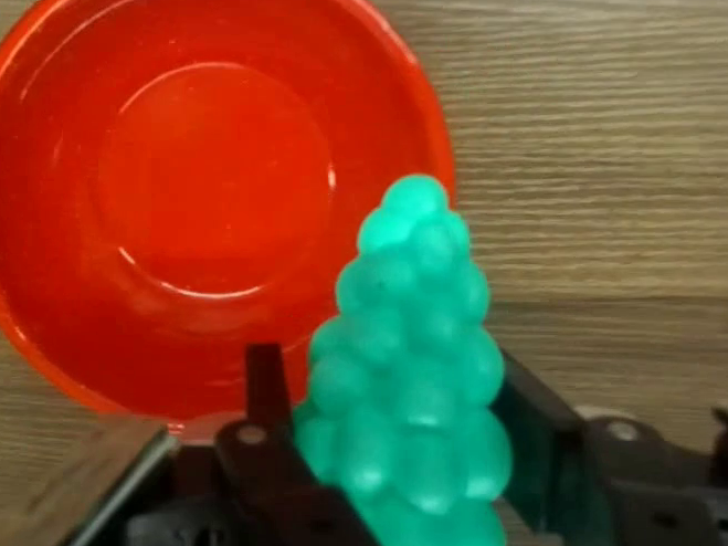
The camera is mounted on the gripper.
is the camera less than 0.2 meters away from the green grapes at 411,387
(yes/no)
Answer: Yes
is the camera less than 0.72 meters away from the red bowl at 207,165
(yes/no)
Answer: Yes
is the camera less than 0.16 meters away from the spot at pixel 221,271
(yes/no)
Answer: No
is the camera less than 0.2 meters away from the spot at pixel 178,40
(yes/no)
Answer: No
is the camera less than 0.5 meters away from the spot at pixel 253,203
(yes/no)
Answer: Yes
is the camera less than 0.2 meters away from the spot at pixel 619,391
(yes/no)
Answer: No
